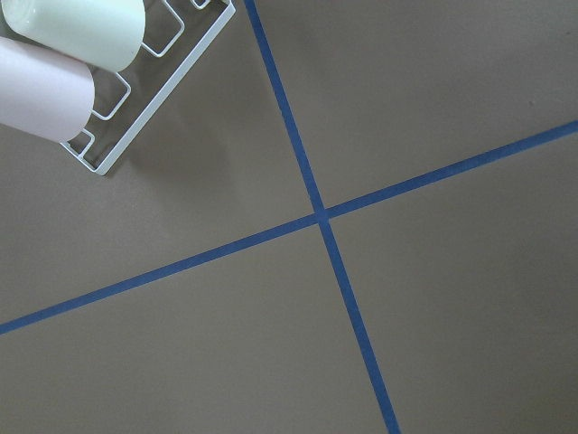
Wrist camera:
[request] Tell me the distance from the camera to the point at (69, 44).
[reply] That's 32.8 cm.
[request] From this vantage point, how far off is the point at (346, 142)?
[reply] Close to 39.4 cm.
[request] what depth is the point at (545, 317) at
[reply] 33.9 cm from the camera.
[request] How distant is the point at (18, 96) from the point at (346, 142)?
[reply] approx 26.9 cm
